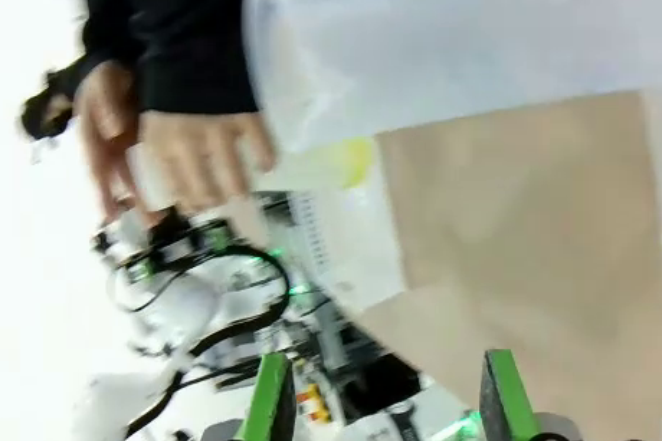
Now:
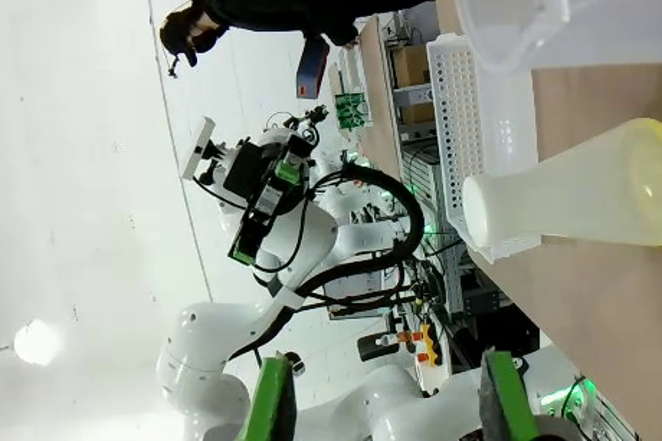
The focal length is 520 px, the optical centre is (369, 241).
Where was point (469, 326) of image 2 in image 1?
[356, 379]
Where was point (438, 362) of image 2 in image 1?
[330, 418]
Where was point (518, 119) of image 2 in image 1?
[369, 174]
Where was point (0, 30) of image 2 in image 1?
out of view
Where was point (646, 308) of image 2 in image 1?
[513, 333]
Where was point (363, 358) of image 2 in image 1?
hidden
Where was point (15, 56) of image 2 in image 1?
out of view
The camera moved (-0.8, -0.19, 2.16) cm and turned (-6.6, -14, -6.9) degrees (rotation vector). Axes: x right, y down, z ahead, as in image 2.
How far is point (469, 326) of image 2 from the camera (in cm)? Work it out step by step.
Match in image 1: (356, 379)
Lens distortion: small
Without the rotation = (356, 379) rotated by (6.6, 14, 6.9) degrees = (470, 324)
Shift in y = 324 - 326 = -2 px, too small to triangulate
Depth by eye ≈ 268.8 cm
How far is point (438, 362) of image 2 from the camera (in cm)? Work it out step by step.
Match in image 1: (330, 418)
Lens distortion: too large to triangulate
Depth by eye ≈ 212.5 cm
